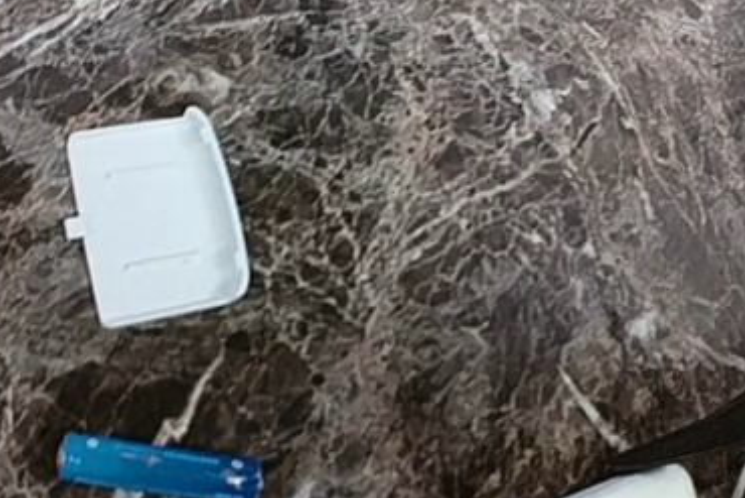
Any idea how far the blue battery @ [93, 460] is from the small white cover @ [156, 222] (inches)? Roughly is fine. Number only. 2
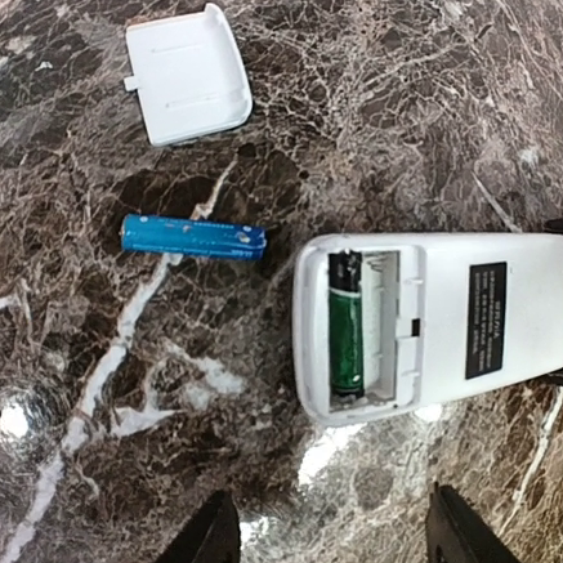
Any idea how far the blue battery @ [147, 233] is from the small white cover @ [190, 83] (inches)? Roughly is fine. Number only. 2
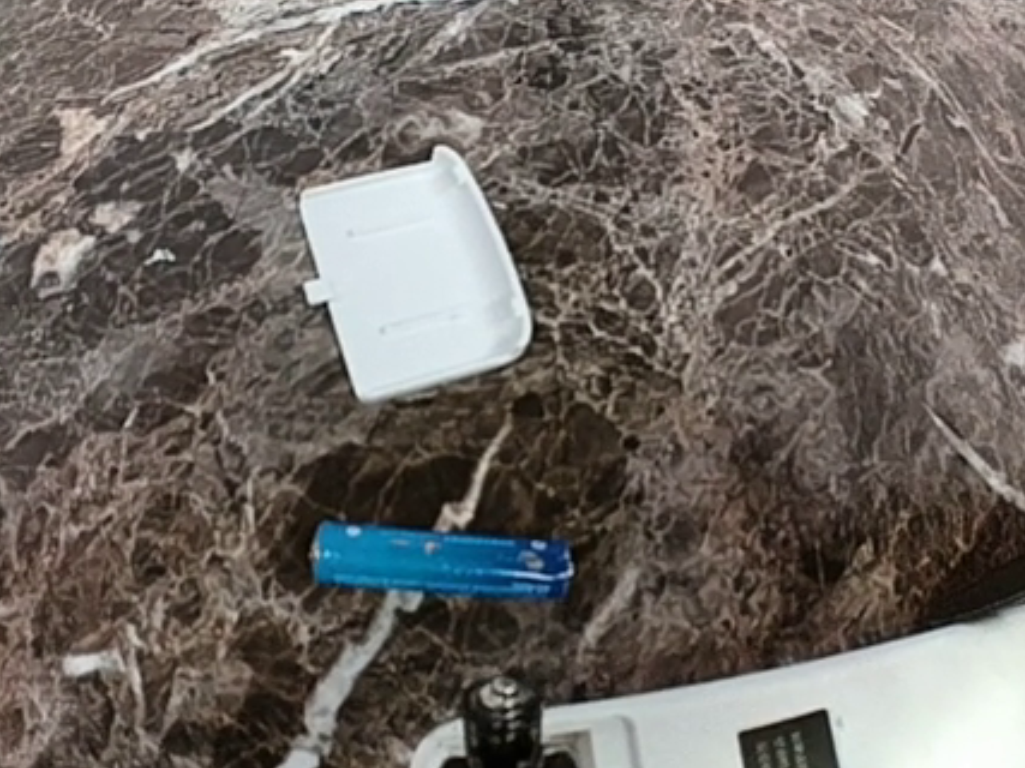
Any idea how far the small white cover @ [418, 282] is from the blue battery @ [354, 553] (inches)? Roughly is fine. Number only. 2
